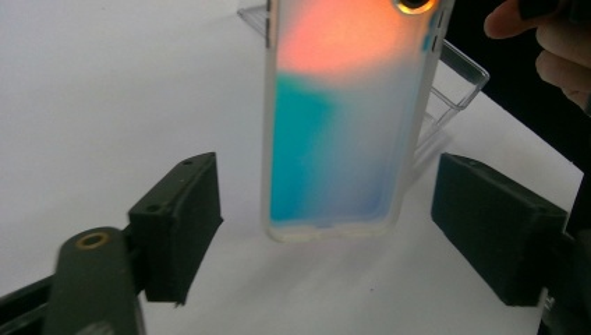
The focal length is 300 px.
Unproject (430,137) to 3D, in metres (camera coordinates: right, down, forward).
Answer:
(0.144, -0.031, 0.319)

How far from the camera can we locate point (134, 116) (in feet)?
0.722

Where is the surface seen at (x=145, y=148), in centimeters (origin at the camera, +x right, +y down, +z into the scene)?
(-10.3, -1.3, 20.9)

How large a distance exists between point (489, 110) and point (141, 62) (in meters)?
0.408

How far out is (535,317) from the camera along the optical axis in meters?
0.233

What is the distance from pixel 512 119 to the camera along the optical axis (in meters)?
0.398

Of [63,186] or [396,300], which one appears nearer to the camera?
[63,186]

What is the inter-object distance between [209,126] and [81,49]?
121 millimetres

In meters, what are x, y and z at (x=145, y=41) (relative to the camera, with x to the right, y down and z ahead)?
(-0.132, -0.112, 0.267)

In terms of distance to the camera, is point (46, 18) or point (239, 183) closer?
point (239, 183)

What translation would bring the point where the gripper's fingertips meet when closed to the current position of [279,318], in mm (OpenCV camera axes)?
(-19, 82, 62)

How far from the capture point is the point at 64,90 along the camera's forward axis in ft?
0.701

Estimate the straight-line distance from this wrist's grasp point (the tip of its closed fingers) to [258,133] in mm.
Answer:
146

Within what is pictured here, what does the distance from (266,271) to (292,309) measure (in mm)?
27

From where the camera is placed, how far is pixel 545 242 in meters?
0.063

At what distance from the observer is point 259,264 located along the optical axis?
189 mm

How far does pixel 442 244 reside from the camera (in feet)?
0.800

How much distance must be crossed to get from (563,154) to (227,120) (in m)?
0.448

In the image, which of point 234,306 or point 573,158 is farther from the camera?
point 573,158

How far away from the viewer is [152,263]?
67 millimetres

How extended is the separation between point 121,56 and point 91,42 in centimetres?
2.6

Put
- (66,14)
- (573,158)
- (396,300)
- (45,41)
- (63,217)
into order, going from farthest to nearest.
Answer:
(573,158), (66,14), (45,41), (396,300), (63,217)

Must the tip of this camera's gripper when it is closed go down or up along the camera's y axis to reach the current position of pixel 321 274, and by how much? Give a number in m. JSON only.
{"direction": "down", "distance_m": 0.064}

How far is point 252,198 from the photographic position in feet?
0.699

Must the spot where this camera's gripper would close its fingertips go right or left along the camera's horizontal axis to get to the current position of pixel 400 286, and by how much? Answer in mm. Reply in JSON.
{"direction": "right", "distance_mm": 64}

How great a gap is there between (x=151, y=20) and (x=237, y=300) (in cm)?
26.5

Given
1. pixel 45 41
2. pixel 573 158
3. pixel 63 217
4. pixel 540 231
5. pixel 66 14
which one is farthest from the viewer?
pixel 573 158
